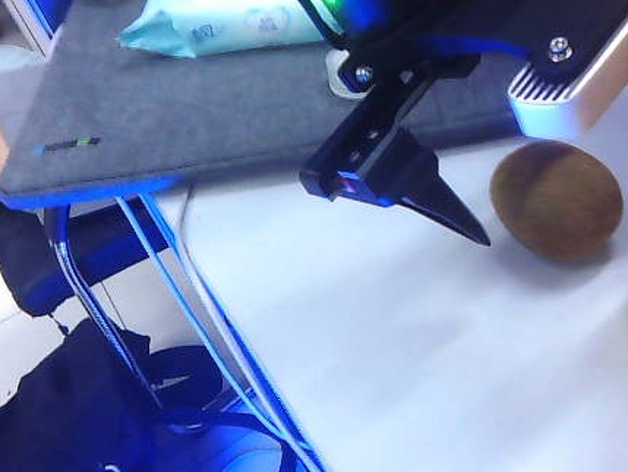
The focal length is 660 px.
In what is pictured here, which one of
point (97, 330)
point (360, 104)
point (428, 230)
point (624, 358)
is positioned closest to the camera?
point (360, 104)

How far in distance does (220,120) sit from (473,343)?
0.249 meters

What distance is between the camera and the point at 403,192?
0.835ft

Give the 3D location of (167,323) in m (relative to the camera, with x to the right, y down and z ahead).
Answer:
(-0.320, 0.191, 1.496)

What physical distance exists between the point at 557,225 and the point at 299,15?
272mm

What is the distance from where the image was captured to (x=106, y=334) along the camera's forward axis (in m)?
1.030

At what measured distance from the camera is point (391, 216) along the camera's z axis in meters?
0.413

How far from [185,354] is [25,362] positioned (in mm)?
463

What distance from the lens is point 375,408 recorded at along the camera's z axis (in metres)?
0.325

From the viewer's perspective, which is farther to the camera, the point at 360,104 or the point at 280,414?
the point at 280,414

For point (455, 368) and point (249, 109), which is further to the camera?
point (249, 109)

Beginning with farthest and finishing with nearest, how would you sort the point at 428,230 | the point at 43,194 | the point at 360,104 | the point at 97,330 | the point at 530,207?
the point at 97,330 → the point at 43,194 → the point at 428,230 → the point at 530,207 → the point at 360,104

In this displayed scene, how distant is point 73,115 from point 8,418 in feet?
2.510

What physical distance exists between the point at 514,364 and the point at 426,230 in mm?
105

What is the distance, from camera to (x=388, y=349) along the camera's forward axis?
0.347 meters

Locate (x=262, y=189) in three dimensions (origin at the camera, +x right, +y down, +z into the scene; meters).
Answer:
(-0.035, -0.031, 0.458)

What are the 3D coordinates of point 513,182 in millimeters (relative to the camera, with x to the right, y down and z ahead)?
(107, -29, 350)

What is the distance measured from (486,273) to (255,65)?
0.261 metres

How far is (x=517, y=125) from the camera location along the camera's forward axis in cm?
42.8

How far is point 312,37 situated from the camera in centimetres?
52.4

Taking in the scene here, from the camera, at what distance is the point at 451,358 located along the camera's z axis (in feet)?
1.096

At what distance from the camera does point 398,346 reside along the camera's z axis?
13.65 inches

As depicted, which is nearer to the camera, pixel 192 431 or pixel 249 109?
pixel 249 109
